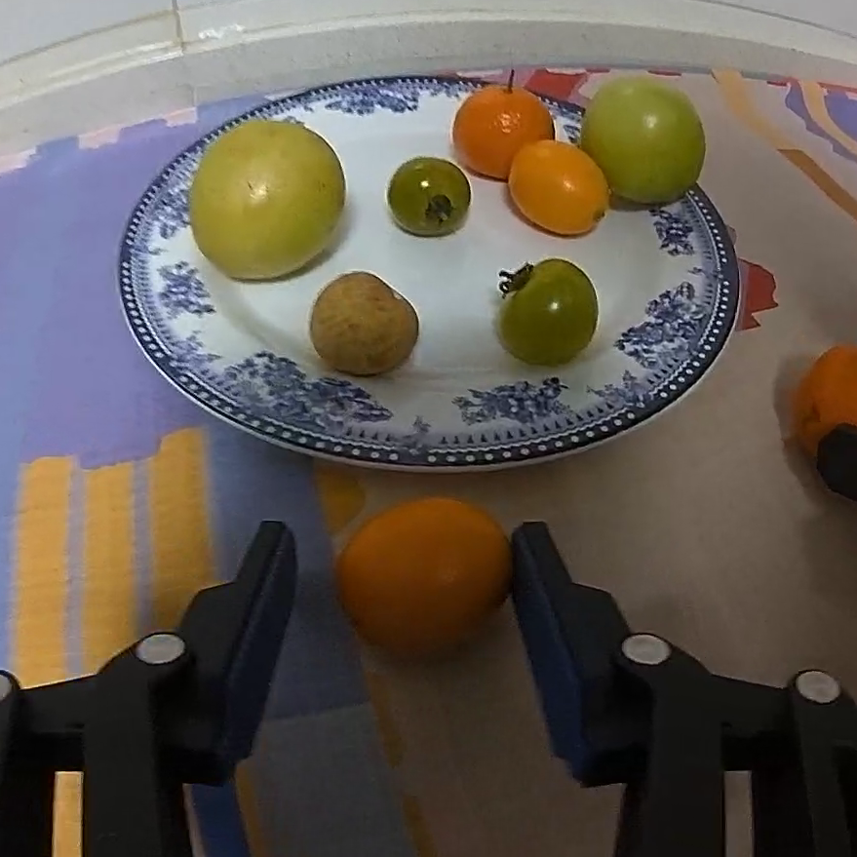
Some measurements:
Query: Which item is narrower across in real life, the smooth orange at (427, 568) or the large yellow-green fruit at (264, 199)?
Result: smooth orange
Query: In this photo, with respect to the large yellow-green fruit at (264, 199), does the larger orange at (497, 120) appear left or right?
Result: right
Query: If you use the blue-and-white plate at (226, 340) as a reference, is the larger orange at (497, 120) on the left or the right in the photo?
Result: right
Query: Versus the blue-and-white plate at (226, 340), is the smooth orange at (427, 568) further right or further left in the image?
Result: right
